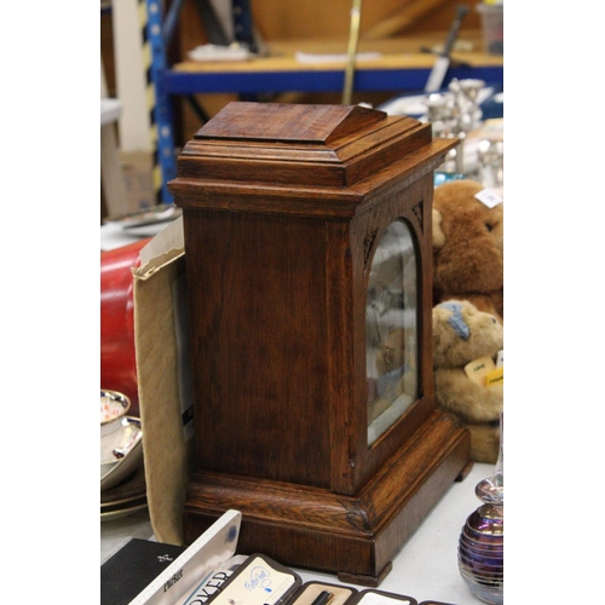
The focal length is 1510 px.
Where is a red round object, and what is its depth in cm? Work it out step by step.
Location: (119, 322)
Edge pixels: (119, 248), (130, 414)
Span in pixels = √((130 - 119)² + (414 - 248)²) = 166 px
Actual span ≈ 17.0 cm
Distance = focal length · actual span / span in pixels = 1510 · 17.0 / 166 = 154.6 cm
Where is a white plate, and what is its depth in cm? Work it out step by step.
Location: (126, 448)
Edge pixels: (105, 489), (136, 418)
Span in pixels = √((136 - 105)² + (489 - 418)²) = 77 px
Actual span ≈ 7.3 cm
Distance = focal length · actual span / span in pixels = 1510 · 7.3 / 77 = 143.2 cm
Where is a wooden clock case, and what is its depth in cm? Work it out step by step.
Location: (307, 334)
Edge pixels: (293, 105), (326, 570)
Span in pixels = √((326 - 293)² + (570 - 105)²) = 466 px
Actual span ≈ 40.1 cm
Distance = focal length · actual span / span in pixels = 1510 · 40.1 / 466 = 129.9 cm
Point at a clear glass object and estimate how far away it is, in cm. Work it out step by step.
Location: (392, 329)
Edge pixels: (382, 433), (397, 220)
Span in pixels = √((397 - 382)² + (433 - 220)²) = 214 px
Actual span ≈ 19.5 cm
Distance = focal length · actual span / span in pixels = 1510 · 19.5 / 214 = 137.6 cm
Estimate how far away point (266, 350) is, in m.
1.302
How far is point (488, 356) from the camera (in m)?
1.497
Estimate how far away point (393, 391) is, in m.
1.390
